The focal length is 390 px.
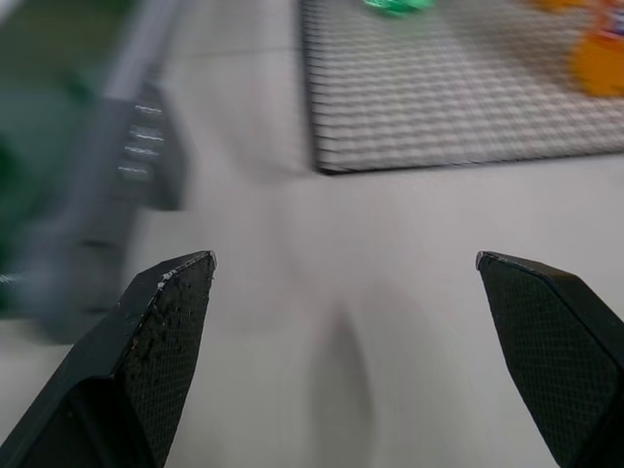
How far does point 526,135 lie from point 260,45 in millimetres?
215

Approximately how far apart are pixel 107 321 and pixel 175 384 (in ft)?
0.06

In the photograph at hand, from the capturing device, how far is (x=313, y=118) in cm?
25.1

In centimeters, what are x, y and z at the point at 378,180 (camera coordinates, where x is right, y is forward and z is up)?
(3.7, 21.2, 3.0)

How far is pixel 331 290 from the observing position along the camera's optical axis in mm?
169

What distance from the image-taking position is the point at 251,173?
22.0cm

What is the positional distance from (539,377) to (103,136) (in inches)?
6.08

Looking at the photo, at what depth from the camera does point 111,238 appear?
0.13 meters

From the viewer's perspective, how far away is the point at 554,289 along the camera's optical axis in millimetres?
72

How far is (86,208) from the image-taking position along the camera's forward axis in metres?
0.12

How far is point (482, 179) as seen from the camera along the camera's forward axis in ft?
0.69

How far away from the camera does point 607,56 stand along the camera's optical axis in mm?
230

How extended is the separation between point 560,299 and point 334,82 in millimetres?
243

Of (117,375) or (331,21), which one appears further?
(331,21)

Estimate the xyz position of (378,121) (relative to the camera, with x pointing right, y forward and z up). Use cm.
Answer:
(4.3, 24.7, 7.3)

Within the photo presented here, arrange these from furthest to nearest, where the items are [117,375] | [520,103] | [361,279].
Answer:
[520,103] > [361,279] > [117,375]

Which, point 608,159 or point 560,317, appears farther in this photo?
point 608,159

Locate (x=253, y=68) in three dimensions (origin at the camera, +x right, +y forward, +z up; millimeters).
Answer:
(-45, 294, 128)

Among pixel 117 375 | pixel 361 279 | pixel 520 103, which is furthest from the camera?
pixel 520 103

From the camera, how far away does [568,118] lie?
9.54 inches

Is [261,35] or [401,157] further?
[261,35]

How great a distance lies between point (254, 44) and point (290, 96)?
85 millimetres

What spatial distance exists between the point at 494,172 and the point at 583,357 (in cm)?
17.0
